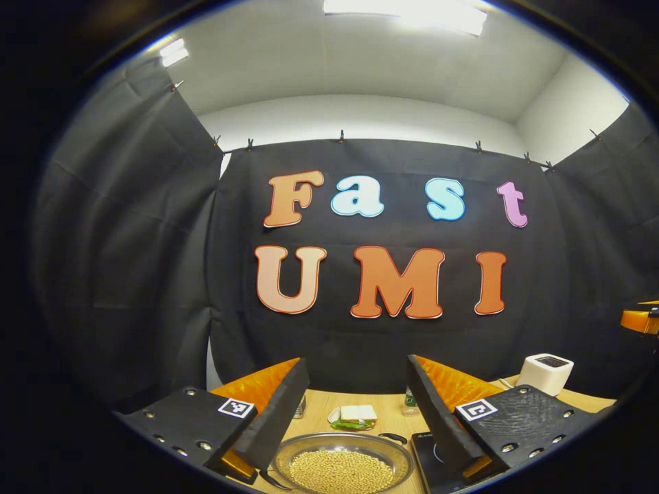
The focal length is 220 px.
[request] Give an estimate of the distance between the small bottle located at 407,405 and the sandwich plate located at 351,414.
[reply] About 16.7 centimetres, straight-line.
[request] Tell me which of the spot at 439,256 and the small bottle located at 407,405 is more distant from the lens.
[reply] the spot at 439,256
[request] is the sandwich plate located at 351,414 closer than 25 centimetres to the camera
(Y/N)
[reply] N
[request] How far away does the spot at 388,287 sit from the point where this was shot?
[reply] Its depth is about 78.3 centimetres.
[request] Give the depth of the spot at 439,130 relative to the camera.
[reply] Roughly 135.9 centimetres.
[request] Tell me if the spot at 342,123 is farther away than the spot at 336,302. (Y/N)
[reply] Y
[request] Compute the depth of the spot at 527,198 in camera coordinates.
[reply] The spot at 527,198 sits about 67.2 centimetres away.
[request] depth from camera for the spot at 406,186
[reply] It's 84.4 centimetres away.
